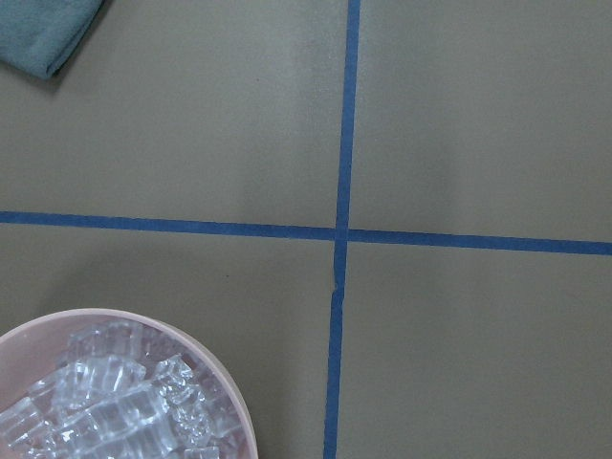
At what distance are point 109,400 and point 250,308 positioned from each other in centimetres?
11.6

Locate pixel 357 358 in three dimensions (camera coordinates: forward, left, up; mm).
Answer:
(347, -39, -102)

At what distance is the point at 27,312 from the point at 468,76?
41.1 centimetres

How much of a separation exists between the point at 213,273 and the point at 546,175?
10.98 inches

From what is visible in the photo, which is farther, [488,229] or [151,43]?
[151,43]

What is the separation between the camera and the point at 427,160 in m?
0.359

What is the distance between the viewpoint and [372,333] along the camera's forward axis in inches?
13.70

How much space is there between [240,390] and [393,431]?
123 mm

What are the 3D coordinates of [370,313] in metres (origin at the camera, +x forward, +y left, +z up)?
(0.350, -0.050, -0.067)

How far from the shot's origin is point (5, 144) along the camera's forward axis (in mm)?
375

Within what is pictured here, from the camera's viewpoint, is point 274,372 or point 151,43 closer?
point 274,372

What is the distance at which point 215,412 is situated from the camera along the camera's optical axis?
0.958ft

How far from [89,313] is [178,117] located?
0.182 meters

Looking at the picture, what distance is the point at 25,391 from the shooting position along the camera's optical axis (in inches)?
12.16

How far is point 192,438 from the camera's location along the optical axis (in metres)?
0.293

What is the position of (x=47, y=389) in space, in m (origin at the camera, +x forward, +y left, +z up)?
(0.309, 0.182, -0.113)

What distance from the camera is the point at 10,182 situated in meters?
0.372

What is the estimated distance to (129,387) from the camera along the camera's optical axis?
0.290 m

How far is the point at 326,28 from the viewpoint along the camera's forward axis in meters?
0.373

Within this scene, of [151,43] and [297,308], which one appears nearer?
[297,308]

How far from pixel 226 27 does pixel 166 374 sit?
0.926 feet
